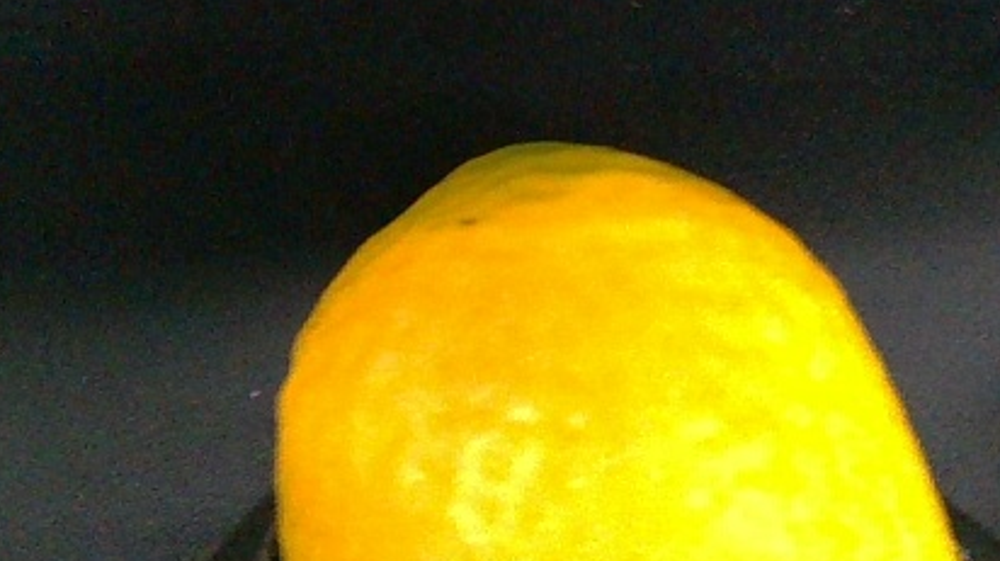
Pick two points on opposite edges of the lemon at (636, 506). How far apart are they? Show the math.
True size ≈ 5.1 cm
Edges: (277, 506), (940, 506)
Size in pixels = 940 − 277 = 663 px
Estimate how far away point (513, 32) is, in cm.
13.0
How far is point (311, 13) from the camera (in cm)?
13.0
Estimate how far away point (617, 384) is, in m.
0.065
